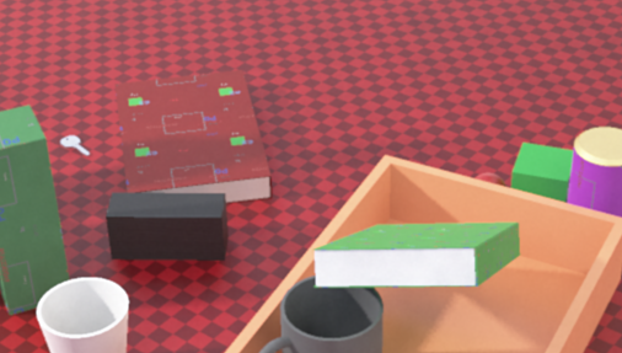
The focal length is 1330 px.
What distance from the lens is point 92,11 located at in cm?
182.9

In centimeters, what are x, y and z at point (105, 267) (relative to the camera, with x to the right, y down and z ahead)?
(-21.4, 9.4, 137.3)

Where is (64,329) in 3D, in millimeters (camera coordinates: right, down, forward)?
(-229, 142, 1227)

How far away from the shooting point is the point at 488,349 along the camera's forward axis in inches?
49.50

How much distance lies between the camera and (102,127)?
5.219 feet

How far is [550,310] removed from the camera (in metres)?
1.302

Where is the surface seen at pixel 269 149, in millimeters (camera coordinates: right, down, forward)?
(-48, -31, 1545)

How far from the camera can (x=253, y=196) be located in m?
1.463

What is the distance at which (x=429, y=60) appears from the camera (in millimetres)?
1701

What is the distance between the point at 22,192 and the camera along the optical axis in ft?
4.077

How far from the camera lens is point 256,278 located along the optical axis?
1.354 m

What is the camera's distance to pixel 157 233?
1.360 m
